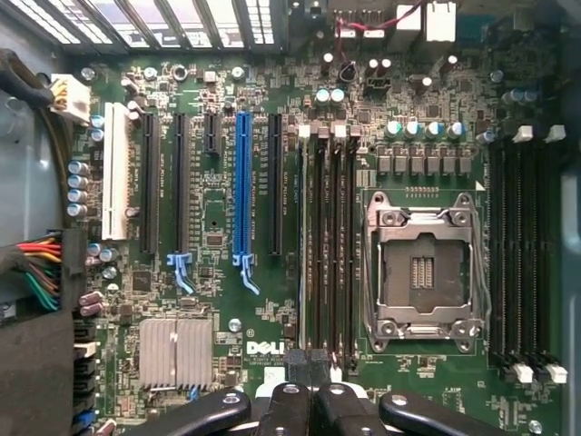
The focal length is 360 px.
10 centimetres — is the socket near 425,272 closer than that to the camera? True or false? false
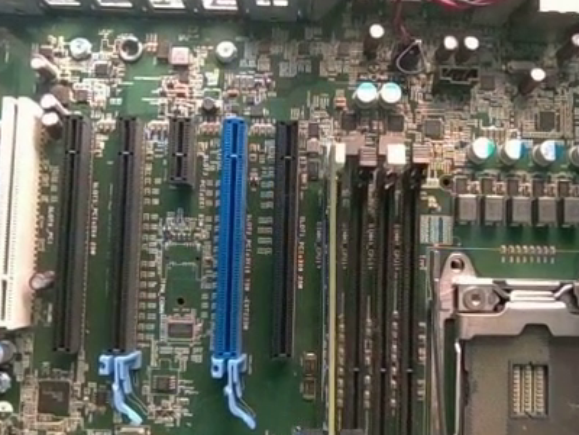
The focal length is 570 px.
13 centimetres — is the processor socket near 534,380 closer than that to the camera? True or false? false
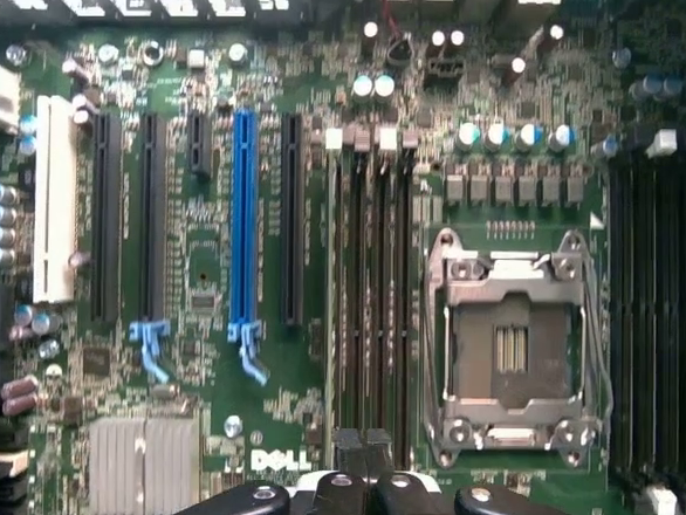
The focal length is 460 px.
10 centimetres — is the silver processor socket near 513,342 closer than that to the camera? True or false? false
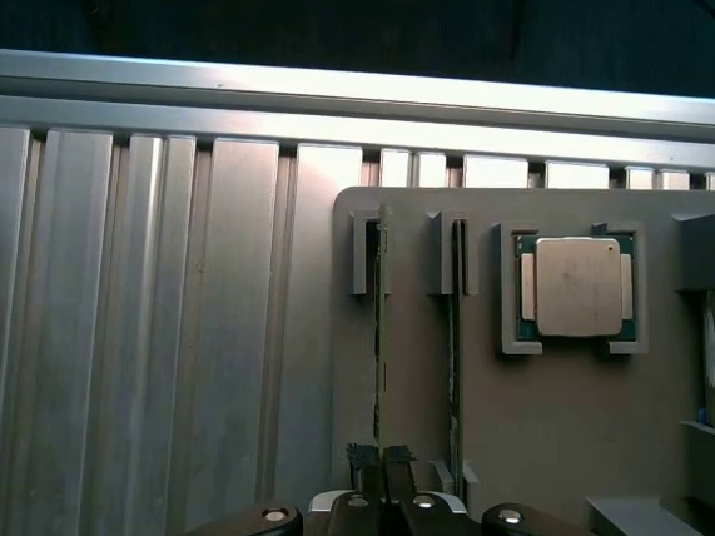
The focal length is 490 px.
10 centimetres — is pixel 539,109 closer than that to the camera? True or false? false
